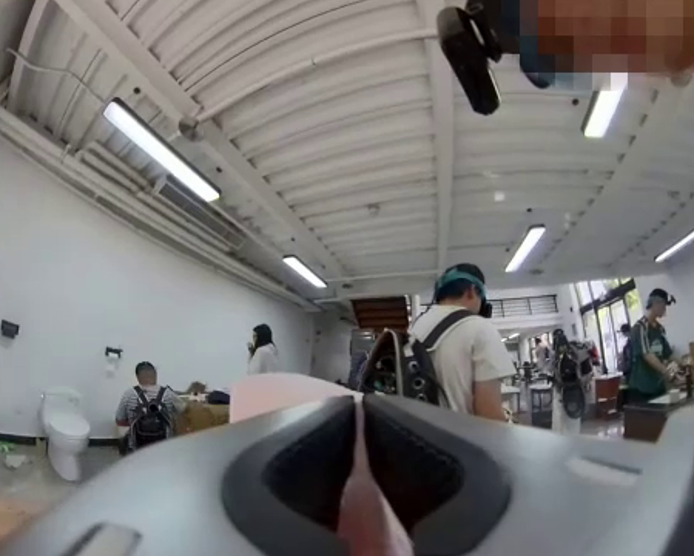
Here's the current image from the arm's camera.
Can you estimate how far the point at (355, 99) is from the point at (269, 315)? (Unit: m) 3.850 m
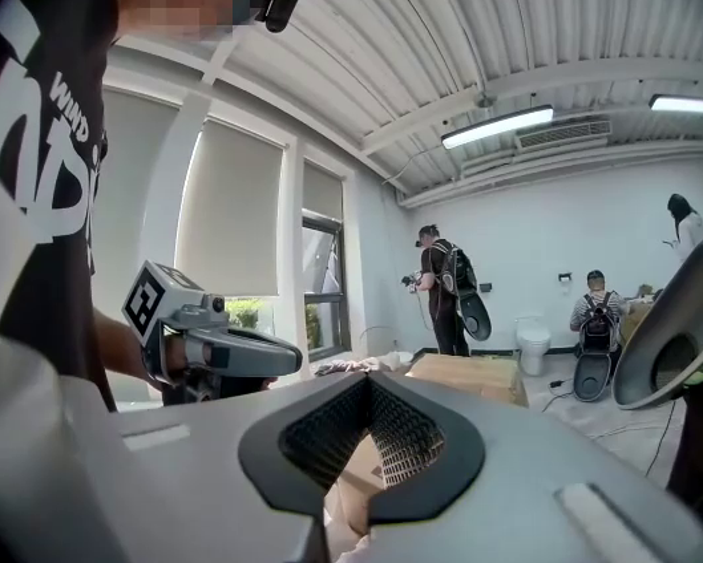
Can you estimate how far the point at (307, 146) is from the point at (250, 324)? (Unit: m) 1.748 m
